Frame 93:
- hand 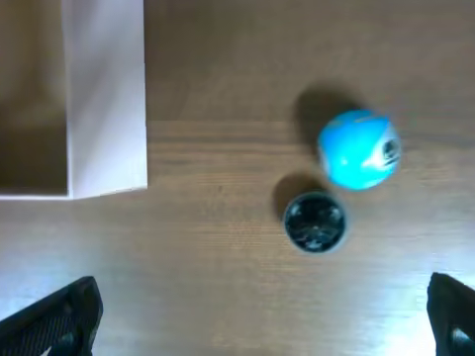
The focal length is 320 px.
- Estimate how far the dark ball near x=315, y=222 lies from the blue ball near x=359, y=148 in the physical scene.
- About 7.1 centimetres
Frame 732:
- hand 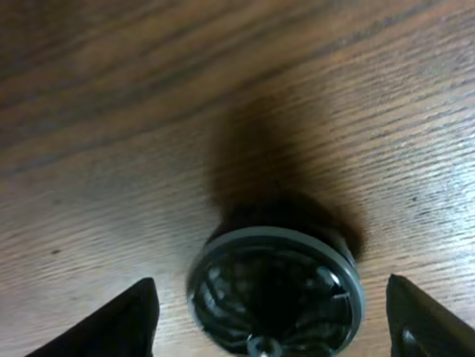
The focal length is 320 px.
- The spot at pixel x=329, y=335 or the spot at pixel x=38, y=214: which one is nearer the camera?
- The spot at pixel x=329, y=335
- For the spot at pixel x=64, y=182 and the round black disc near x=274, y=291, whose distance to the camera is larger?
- The spot at pixel x=64, y=182
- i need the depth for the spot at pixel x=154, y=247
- About 12.3 centimetres
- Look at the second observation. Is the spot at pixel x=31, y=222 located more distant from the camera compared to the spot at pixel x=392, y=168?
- Yes
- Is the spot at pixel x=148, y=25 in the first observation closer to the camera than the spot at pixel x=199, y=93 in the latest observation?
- No
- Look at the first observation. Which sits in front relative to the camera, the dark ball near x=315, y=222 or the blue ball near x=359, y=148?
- The blue ball
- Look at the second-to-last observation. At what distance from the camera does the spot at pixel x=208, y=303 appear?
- About 30.8 centimetres
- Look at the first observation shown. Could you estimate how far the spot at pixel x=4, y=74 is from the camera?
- About 33.5 centimetres
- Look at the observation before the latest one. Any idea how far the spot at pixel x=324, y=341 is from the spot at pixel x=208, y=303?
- About 11.3 centimetres
